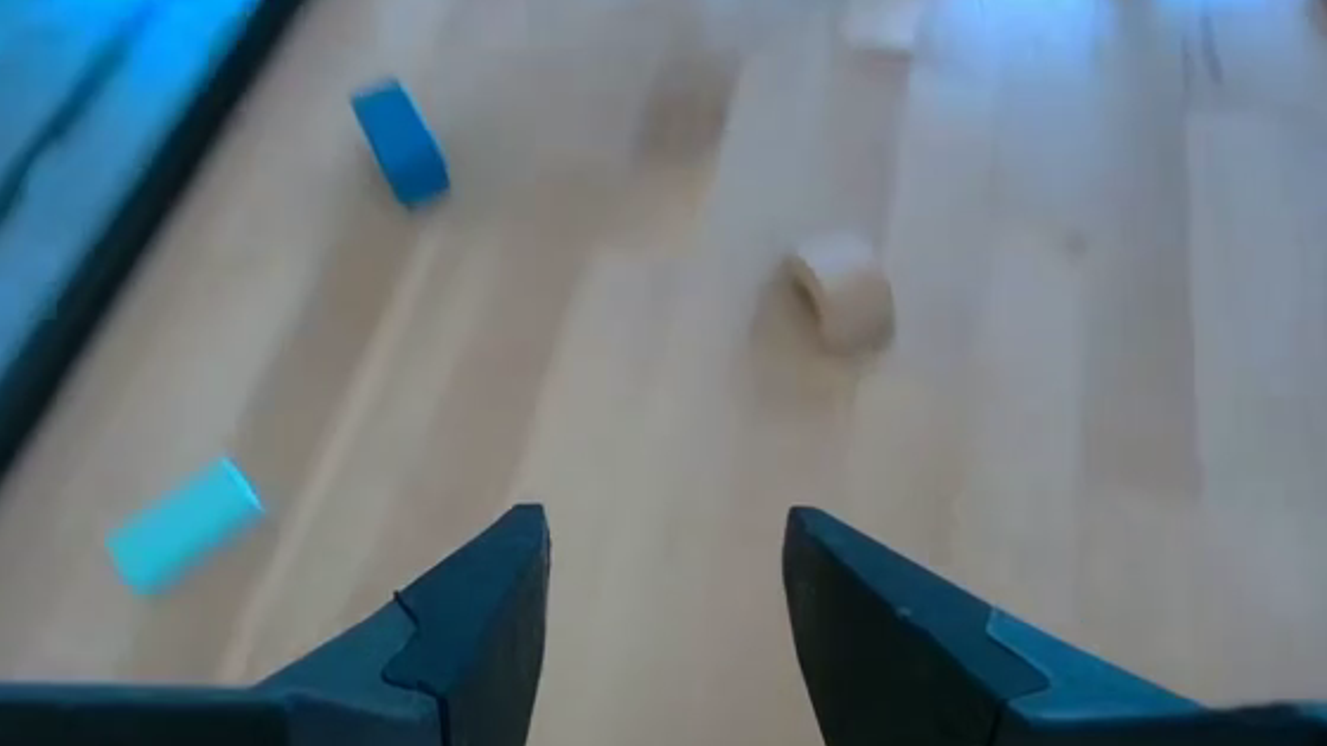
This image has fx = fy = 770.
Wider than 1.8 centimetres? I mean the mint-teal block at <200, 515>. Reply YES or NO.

YES

